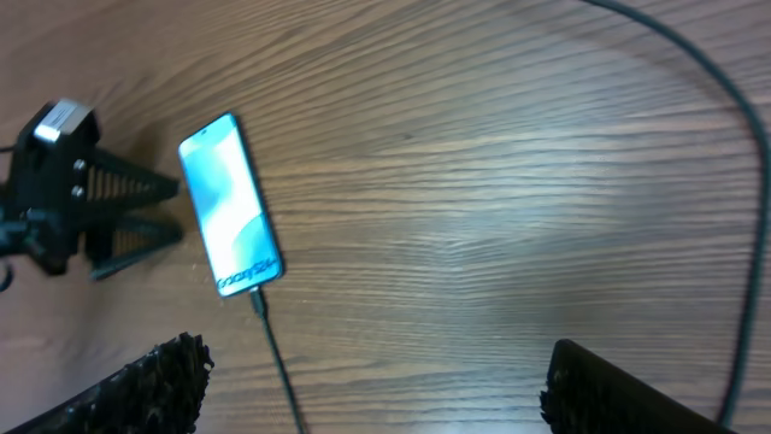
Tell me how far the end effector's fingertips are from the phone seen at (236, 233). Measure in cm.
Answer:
28.8 cm
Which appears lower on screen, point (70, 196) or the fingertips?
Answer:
the fingertips
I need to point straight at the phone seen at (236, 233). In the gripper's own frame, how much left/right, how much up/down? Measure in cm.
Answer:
left 13.2 cm, then down 9.0 cm
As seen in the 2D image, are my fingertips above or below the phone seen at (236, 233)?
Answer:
below
